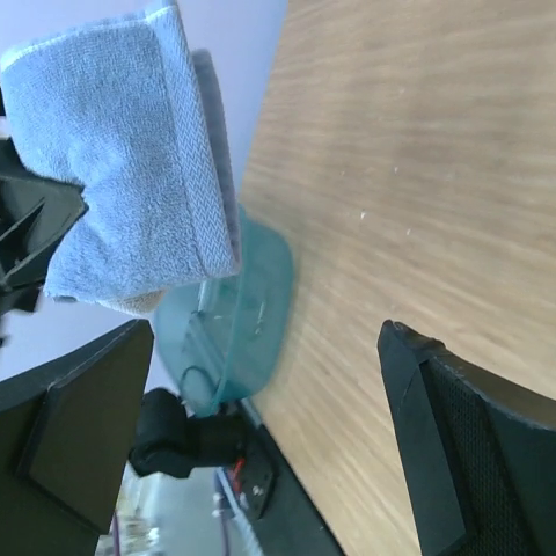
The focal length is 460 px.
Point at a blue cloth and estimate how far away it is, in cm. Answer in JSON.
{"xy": [103, 101], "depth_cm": 19.7}
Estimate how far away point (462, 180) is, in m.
0.321
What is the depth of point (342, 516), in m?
0.387
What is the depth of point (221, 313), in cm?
69.2
